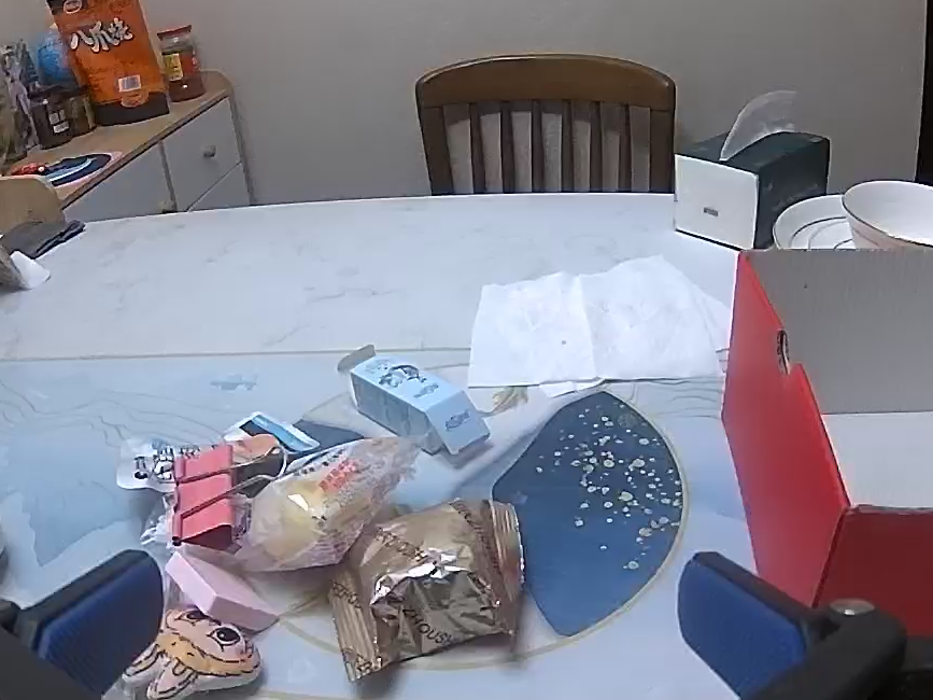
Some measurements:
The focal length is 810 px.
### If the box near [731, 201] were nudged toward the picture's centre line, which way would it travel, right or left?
left

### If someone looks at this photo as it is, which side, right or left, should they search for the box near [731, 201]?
right

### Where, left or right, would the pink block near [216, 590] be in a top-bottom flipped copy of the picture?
left

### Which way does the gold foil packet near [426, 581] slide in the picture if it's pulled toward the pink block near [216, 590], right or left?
left

